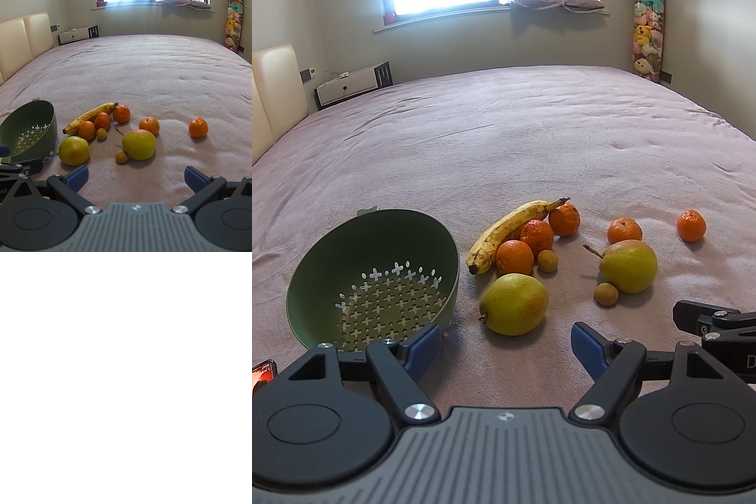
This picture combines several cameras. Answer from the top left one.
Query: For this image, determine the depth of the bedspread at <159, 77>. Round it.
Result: 56 cm
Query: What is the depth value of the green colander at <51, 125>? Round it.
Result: 30 cm
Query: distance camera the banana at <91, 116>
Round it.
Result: 39 cm
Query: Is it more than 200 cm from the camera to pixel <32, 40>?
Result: No
